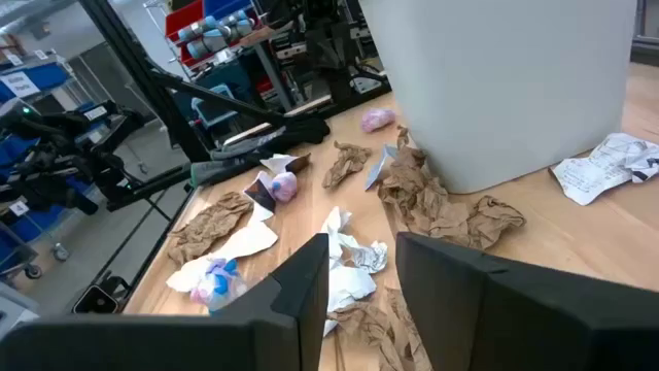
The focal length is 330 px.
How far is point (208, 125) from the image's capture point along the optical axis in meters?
2.653

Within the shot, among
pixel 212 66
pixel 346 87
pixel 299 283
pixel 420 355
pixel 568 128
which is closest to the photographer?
pixel 299 283

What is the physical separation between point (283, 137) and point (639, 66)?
1.760 feet

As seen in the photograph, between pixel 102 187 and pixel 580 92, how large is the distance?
909mm

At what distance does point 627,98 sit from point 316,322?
461 mm

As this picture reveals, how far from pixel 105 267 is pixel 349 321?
2.960m

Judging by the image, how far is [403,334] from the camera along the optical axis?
9.83 inches

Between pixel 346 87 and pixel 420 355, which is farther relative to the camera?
pixel 346 87

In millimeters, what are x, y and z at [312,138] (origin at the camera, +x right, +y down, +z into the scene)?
(-39, -98, 642)

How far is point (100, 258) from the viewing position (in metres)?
2.776

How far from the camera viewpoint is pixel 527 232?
0.279 meters

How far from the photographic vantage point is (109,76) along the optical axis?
4.213 m

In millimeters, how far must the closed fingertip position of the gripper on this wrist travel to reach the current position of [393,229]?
248

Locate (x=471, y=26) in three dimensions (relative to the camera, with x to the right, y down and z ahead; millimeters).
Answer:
(104, -123, 251)

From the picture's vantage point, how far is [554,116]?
29.8 cm

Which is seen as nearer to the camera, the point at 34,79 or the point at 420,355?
the point at 420,355

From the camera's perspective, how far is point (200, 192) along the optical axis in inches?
26.60

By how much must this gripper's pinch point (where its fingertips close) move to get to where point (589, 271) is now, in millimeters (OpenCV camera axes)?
(169, 38, 122)

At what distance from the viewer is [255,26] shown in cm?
262.1

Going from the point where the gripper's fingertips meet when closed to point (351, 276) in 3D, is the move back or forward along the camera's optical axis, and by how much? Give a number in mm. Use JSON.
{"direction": "forward", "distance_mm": 192}

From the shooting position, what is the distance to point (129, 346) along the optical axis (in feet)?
0.120

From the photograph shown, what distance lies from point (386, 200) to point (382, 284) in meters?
0.108

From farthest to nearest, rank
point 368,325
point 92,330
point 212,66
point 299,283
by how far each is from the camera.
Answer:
point 212,66 → point 368,325 → point 299,283 → point 92,330

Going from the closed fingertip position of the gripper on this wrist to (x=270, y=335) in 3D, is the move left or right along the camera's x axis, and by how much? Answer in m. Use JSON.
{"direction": "left", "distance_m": 0.019}

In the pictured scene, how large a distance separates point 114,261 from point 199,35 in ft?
6.152

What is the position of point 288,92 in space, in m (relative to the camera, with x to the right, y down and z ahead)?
(-0.368, -0.818, 2.804)

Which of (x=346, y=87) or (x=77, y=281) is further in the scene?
(x=77, y=281)
